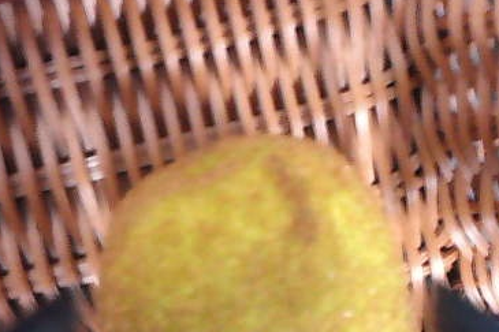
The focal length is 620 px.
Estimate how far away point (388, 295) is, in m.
0.109
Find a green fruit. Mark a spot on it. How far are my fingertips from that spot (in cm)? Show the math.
Where the fingertips would meet: at (261, 295), depth ≈ 12.3 cm
Green fruit: at (256, 320), depth ≈ 9.8 cm
Ahead = object depth - fingertip depth = 9.8 - 12.3 = -2.5 cm
Right of the fingertips ≈ -0.1 cm
Down from the fingertips ≈ -0.2 cm
Straight-line distance = sqrt(ahead^2 + right^2 + down^2) = sqrt((-2.5)^2 + (-0.1)^2 + (-0.2)^2) = 2.5 cm
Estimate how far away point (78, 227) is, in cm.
13.9
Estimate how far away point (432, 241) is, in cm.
14.9
